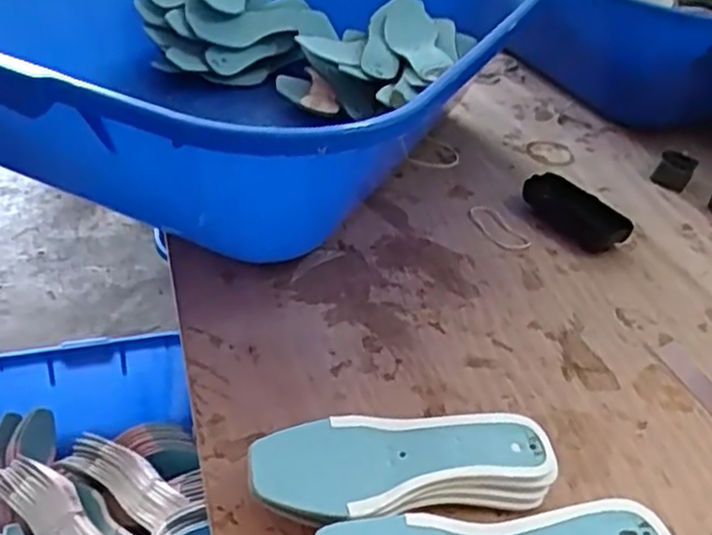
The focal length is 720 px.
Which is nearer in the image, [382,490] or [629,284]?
[382,490]

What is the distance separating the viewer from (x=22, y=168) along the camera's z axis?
60.6 centimetres

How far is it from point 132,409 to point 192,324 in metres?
0.800

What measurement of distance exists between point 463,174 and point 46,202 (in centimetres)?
135.5

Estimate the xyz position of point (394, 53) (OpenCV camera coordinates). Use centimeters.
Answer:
(4.3, -24.0, 81.0)

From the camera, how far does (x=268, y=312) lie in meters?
0.564

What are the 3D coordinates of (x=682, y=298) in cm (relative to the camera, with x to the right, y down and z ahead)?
(29.0, 2.7, 64.6)

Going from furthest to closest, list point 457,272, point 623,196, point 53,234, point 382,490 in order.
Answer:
1. point 53,234
2. point 623,196
3. point 457,272
4. point 382,490

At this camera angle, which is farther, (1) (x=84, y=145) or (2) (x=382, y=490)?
(1) (x=84, y=145)

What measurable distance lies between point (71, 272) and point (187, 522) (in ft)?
2.698

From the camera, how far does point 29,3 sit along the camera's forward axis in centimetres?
76.9

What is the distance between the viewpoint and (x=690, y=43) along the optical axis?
0.804m

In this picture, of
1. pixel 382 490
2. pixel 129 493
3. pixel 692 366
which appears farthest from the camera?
pixel 129 493

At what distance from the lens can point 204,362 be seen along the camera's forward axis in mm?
513

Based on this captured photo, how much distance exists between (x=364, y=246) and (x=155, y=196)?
197 millimetres

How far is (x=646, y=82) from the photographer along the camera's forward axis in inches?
34.69

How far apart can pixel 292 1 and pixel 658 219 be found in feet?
1.704

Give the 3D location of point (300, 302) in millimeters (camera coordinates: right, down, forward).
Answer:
(-45, 28, 582)

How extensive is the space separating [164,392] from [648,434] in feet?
3.091

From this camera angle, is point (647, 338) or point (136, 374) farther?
point (136, 374)

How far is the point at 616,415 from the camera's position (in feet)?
1.708

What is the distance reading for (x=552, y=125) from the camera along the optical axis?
36.11 inches

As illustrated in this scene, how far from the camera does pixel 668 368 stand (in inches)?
22.36
